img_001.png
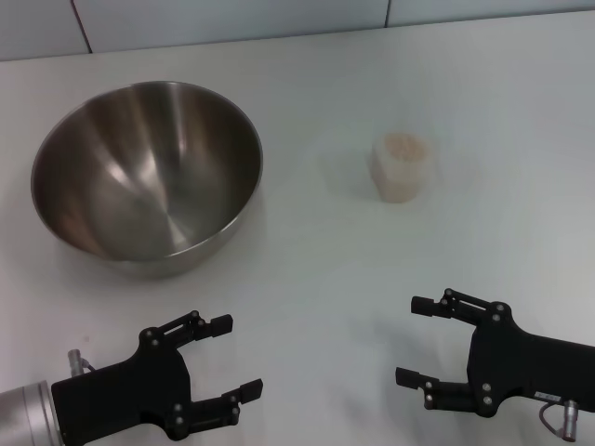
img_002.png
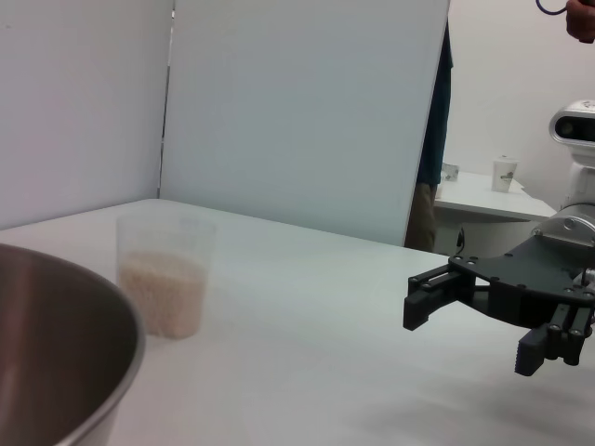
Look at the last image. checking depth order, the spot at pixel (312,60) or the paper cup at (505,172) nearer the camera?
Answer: Weighing the spot at pixel (312,60) against the paper cup at (505,172) for camera distance, the nearer is the spot at pixel (312,60).
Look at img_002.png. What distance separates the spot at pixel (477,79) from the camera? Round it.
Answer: Along the camera's viewing axis, the spot at pixel (477,79) is 2.4 m out.
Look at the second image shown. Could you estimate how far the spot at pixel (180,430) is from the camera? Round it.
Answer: The z-distance from the camera to the spot at pixel (180,430) is 0.3 m.
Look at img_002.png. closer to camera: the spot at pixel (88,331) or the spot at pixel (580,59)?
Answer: Of the spot at pixel (88,331) and the spot at pixel (580,59), the one in front from the camera's view is the spot at pixel (88,331).
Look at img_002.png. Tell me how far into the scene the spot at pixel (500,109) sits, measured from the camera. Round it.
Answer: The z-distance from the camera to the spot at pixel (500,109) is 2.4 m.
